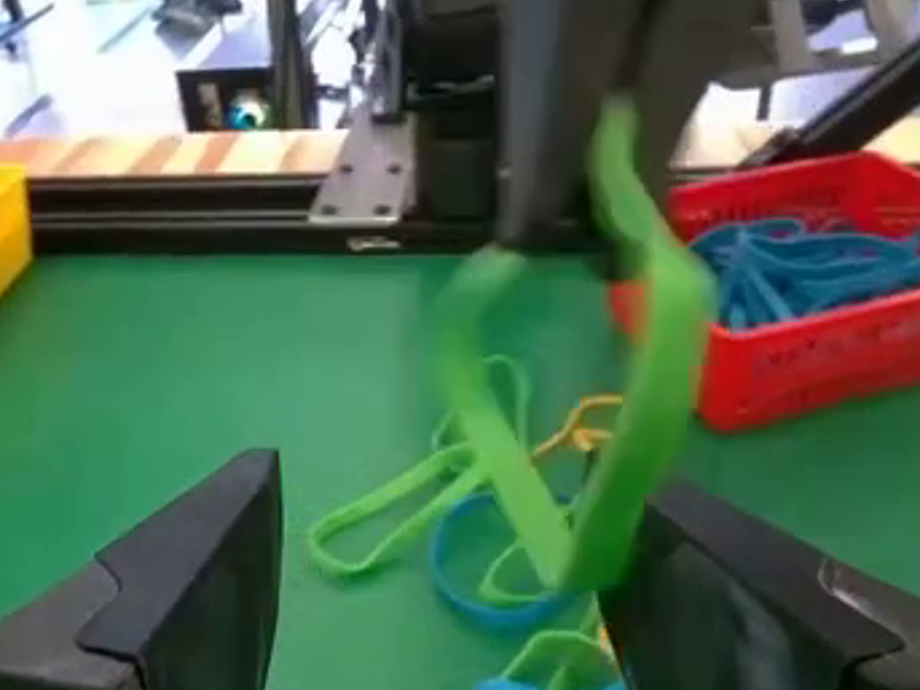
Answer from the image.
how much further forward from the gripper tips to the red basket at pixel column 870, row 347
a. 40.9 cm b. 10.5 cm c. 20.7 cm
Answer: c
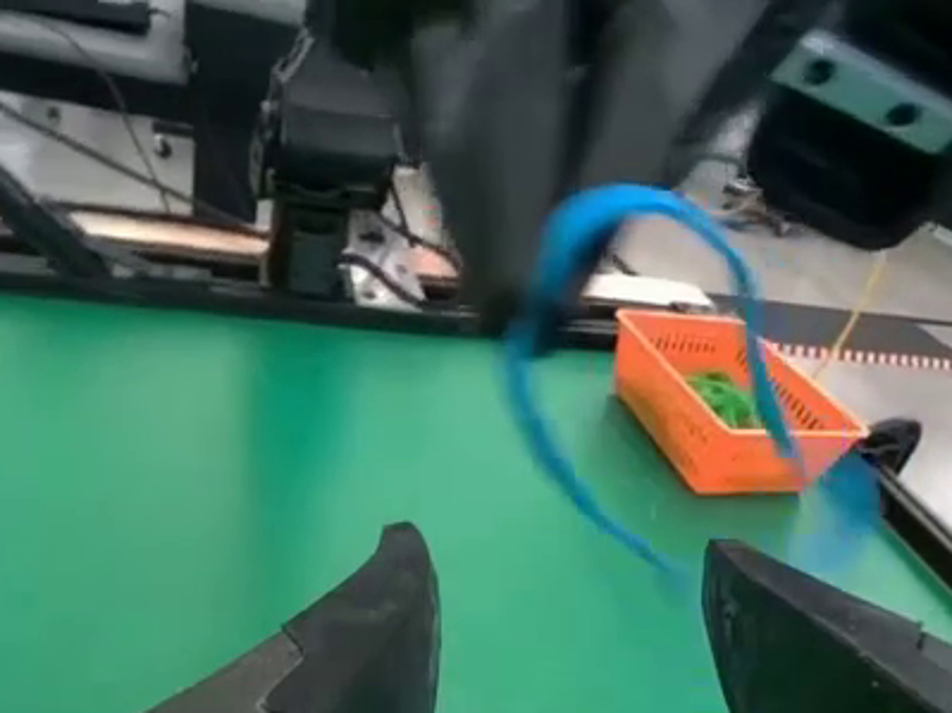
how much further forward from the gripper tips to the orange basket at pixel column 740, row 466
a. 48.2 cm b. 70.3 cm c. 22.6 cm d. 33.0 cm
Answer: d
